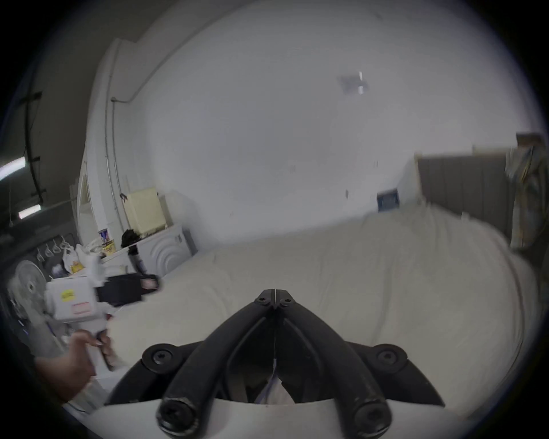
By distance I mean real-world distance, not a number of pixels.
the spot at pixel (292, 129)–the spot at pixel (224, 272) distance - 43.8 inches.
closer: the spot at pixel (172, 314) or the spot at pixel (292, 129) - The spot at pixel (172, 314).
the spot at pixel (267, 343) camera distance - 3.0 inches.
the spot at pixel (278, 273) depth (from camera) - 30.0 inches.
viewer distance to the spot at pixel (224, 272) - 37.5 inches.
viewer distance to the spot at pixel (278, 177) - 48.6 inches.
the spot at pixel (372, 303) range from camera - 14.9 inches.
